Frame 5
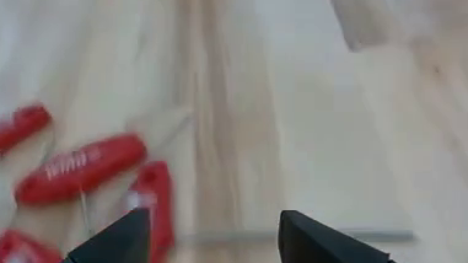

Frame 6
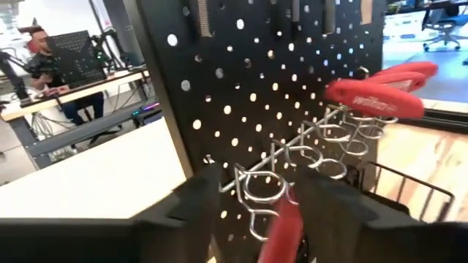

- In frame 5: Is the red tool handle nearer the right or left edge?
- left
